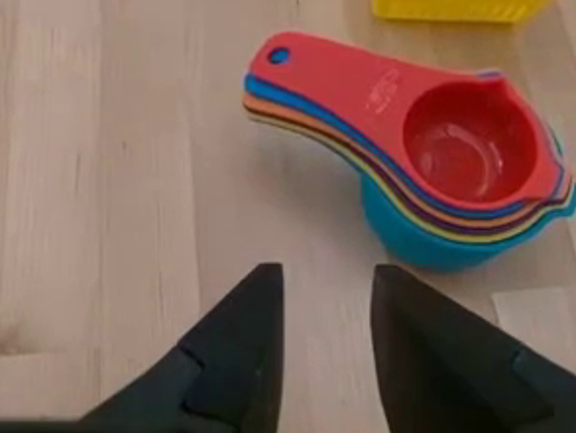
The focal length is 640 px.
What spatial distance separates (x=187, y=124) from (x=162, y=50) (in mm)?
49

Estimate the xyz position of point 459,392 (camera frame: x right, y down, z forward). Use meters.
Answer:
(0.019, 0.019, 0.071)

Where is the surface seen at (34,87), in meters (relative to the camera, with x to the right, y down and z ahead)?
(-0.135, -0.068, 0.333)

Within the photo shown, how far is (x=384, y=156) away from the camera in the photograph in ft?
0.87

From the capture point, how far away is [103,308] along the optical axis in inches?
11.54

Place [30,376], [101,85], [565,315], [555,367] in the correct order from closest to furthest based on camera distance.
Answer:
[555,367]
[30,376]
[565,315]
[101,85]

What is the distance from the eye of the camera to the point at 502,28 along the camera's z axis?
0.36 metres

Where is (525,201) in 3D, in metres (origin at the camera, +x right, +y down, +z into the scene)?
(0.095, -0.006, 0.259)

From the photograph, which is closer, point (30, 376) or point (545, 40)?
point (30, 376)

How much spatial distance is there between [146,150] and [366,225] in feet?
0.39

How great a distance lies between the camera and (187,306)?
0.30 meters

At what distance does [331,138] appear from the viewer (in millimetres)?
277

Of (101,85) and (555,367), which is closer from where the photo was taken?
(555,367)

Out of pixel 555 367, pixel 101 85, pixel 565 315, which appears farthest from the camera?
pixel 101 85

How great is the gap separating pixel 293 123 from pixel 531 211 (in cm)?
10.6

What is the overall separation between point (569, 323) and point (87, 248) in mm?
229

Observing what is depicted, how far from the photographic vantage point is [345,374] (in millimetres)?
288

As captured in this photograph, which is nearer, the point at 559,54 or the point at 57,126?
the point at 57,126

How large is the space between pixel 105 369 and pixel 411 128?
171mm

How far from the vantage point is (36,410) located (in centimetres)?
27.3

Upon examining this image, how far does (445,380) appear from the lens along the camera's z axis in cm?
7.6

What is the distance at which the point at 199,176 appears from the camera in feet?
1.05

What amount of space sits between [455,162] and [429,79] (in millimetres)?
40
